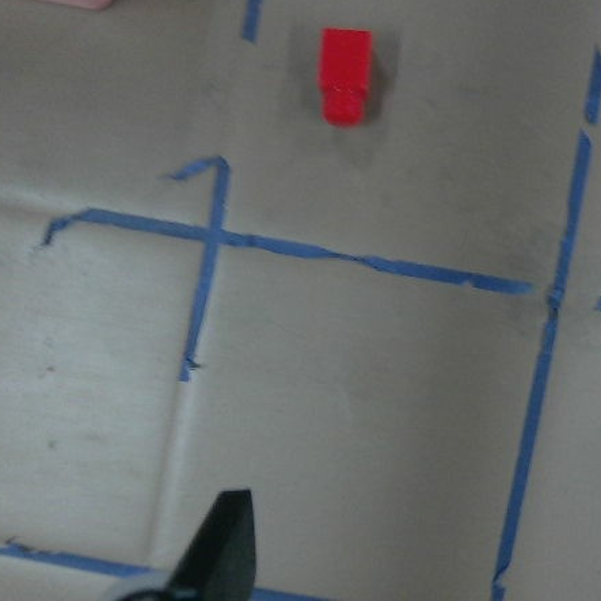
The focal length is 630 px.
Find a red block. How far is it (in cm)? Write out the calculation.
Pixel: (346, 48)
Edges: (345, 30), (345, 125)
Apparent size = 125 - 30 = 95 px
Actual size ≈ 5.8 cm
Depth = focal length · actual size / apparent size = 630 · 5.8 / 95 = 38.5 cm
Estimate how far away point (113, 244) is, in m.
0.43
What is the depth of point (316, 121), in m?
0.43
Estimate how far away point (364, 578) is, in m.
0.44
